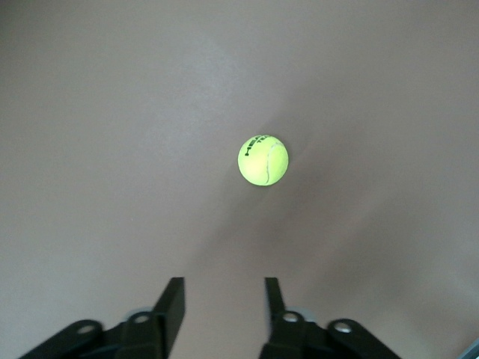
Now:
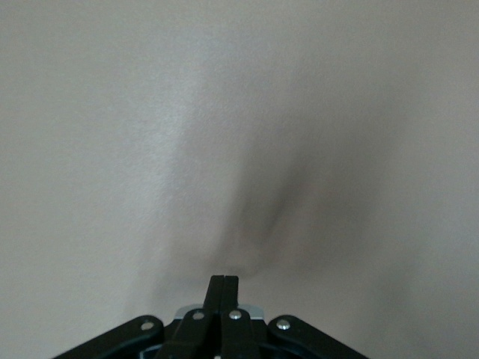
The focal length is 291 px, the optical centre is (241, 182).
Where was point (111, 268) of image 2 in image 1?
[252, 95]
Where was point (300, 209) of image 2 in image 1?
[334, 99]
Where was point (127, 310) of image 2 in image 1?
[250, 115]
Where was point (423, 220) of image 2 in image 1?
[380, 122]
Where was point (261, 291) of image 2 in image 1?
[307, 127]
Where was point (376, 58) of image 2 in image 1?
[386, 49]
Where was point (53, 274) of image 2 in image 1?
[227, 88]
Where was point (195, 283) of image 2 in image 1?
[282, 114]
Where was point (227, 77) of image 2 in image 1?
[327, 34]
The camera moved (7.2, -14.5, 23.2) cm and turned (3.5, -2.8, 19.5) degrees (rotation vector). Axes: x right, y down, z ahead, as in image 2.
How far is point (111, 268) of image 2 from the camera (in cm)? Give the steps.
In image 1: (252, 95)
Lens distortion: small
Corrected for the turn = (252, 95) rotated by (-3.5, 2.8, -19.5) degrees = (239, 113)
Parallax in y = 113 - 268 = -155 px
Pixels from centre = 113 - 182 = -69 px
Depth = (focal length · move down - pixels from centre · move ahead) / parallax = (291 · (-14.5) - (-69) · 23.2) / (-155) = (-4219.5 - (-1600.8)) / (-155) = -2618.7 / (-155) = 16.9 cm
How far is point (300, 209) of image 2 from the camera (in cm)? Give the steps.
In image 1: (334, 99)
Lens distortion: small
Corrected for the turn = (334, 99) rotated by (-3.5, 2.8, -19.5) degrees = (318, 88)
Parallax in y = 88 - 209 = -121 px
Pixels from centre = 88 - 182 = -94 px
Depth = (focal length · move down - pixels from centre · move ahead) / parallax = (291 · (-14.5) - (-94) · 23.2) / (-121) = (-4219.5 - (-2180.8)) / (-121) = -2038.7 / (-121) = 16.8 cm
